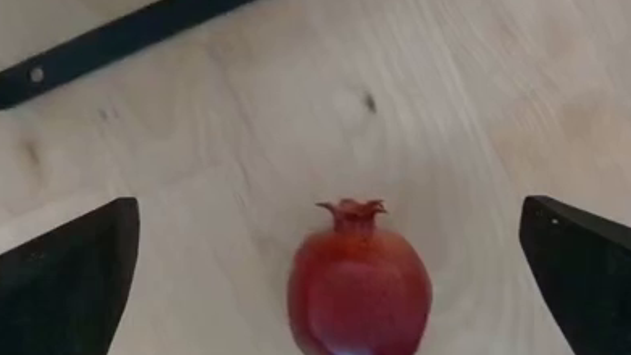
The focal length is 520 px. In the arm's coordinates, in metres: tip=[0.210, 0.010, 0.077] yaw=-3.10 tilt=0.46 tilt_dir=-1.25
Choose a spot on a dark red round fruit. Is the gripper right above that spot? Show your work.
Dark red round fruit: pixel (359, 296)
Spot straight below the gripper: (337, 202)
Gap right in the image: about 0.006 m
Gap up in the image: about -0.025 m
Image right, in the arm's axes = (cos(yaw), sin(yaw)) = (cos(-3.10), sin(-3.10)) = (-0.999, -0.042)
Image up, in the arm's axes = (-sin(yaw), cos(yaw)) = (0.042, -0.999)
Move = gap right * image right + gap up * image up = 0.006 * (-0.999, -0.042) + (-0.025) * (0.042, -0.999) = (-0.007, 0.025) m
Target = tip + move = (0.210, 0.010) + (-0.007, 0.025) = (0.203, 0.035) m
Distance to move = sqrt((-0.007)^2 + 0.025^2) = 0.026 m
Lined up (within 0.02 m)? 0.026 >= 0.02, so no
